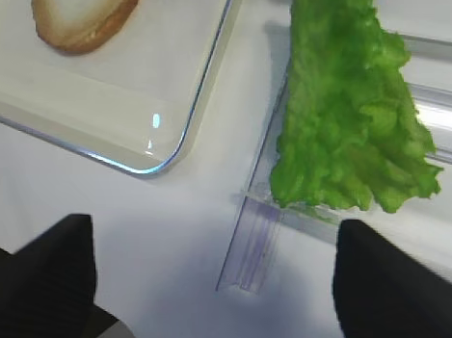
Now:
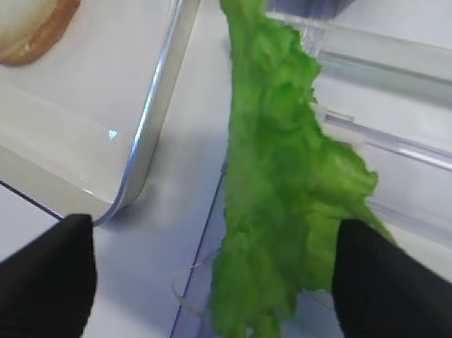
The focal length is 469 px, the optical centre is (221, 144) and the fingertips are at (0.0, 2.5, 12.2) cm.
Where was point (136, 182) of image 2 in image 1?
[190, 139]
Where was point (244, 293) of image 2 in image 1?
[312, 163]
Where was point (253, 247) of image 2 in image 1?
[321, 127]
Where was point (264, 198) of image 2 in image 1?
[330, 88]
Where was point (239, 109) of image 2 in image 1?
[304, 40]
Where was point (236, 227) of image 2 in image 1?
[302, 126]
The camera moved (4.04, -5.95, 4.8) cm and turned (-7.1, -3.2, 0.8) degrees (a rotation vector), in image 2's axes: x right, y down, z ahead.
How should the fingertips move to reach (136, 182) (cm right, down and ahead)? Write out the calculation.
Match in image 1: (190, 139)
Lens distortion: small
With the camera's turn undone = (190, 139) rotated by (7.1, 3.2, -0.8) degrees = (216, 81)
Parallax in y = 81 - 182 = -101 px
Pixels from centre = 81 - 144 = -63 px
Depth = (focal length * move down - pixels from centre * move ahead) / parallax = (469 * (-5.95) - (-63) * 4.8) / (-101) = (-2790.55 - (-302.4)) / (-101) = -2488.15 / (-101) = 24.6 cm
Right of the camera = (x - centre x) * depth / focal length = (136 - 221) * 24.6 / 469 = -4.5 cm
Down from the camera = (y - centre y) * depth / focal length = (182 - 144) * 24.6 / 469 = 2.0 cm
From the fingertips = (right, down, depth) - fingertips = (-4.5, 2.0, 24.6) - (0.0, 2.5, 12.2) = (-4.5, -0.5, 12.4) cm
Would the fingertips close on that exact spot? no
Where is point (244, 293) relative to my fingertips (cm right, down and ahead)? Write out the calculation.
Match in image 1: (312, 163)
Lens distortion: small
With the camera's turn undone = (312, 163) rotated by (7.1, 3.2, -0.8) degrees = (340, 103)
Parallax in y = 103 - 293 = -190 px
Pixels from centre = 103 - 144 = -41 px
Depth = (focal length * move down - pixels from centre * move ahead) / parallax = (469 * (-5.95) - (-41) * 4.8) / (-190) = (-2790.55 - (-196.8)) / (-190) = -2593.75 / (-190) = 13.7 cm
Right of the camera = (x - centre x) * depth / focal length = (244 - 221) * 13.7 / 469 = 0.7 cm
Down from the camera = (y - centre y) * depth / focal length = (293 - 144) * 13.7 / 469 = 4.4 cm
From the fingertips = (right, down, depth) - fingertips = (0.7, 4.4, 13.7) - (0.0, 2.5, 12.2) = (0.7, 1.9, 1.5) cm
Would the fingertips close on that exact spot? no
